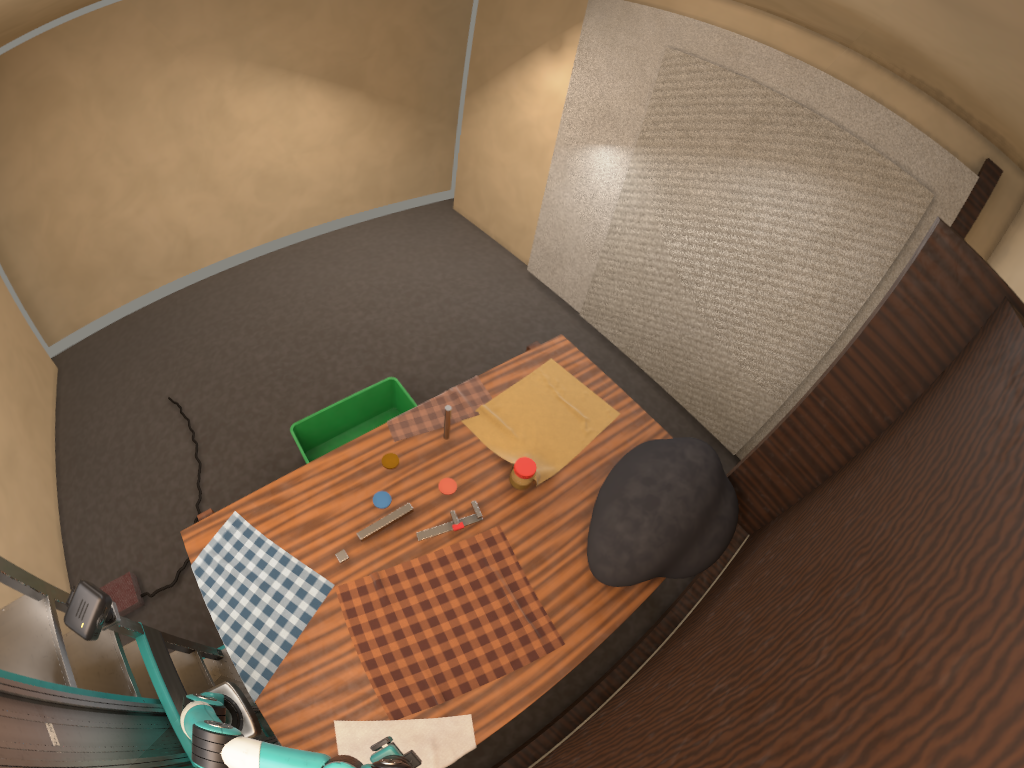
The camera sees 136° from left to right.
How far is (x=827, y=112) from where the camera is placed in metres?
1.23

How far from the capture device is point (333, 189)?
10.806 feet

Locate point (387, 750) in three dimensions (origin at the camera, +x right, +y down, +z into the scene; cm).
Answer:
(-22.2, 65.4, 55.1)

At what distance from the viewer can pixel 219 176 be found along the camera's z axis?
8.167ft

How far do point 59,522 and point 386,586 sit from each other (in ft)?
7.56

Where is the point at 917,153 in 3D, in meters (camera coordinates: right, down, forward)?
(1.628, -0.926, 0.996)

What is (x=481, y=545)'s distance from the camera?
3.824ft

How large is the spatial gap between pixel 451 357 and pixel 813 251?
2.12m

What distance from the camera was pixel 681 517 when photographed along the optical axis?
1153 mm

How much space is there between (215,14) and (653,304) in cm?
353.5

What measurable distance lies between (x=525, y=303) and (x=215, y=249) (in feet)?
8.61

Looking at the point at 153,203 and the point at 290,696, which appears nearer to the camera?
the point at 290,696

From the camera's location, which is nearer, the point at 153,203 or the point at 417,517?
the point at 417,517

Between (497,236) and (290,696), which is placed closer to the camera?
(290,696)

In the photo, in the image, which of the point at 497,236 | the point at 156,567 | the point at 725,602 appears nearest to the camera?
the point at 725,602

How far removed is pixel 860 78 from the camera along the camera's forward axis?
42.40 inches

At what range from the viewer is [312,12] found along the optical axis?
202.7 centimetres

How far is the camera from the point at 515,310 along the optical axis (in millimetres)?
3045

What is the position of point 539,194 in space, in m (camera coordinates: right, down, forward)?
(0.203, -1.399, 2.971)

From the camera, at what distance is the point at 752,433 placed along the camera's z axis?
2.27 meters

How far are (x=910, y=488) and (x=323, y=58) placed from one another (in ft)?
12.63

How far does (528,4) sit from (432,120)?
5.062 feet

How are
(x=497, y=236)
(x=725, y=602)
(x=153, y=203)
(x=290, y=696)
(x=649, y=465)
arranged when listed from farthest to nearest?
(x=497, y=236), (x=153, y=203), (x=649, y=465), (x=725, y=602), (x=290, y=696)
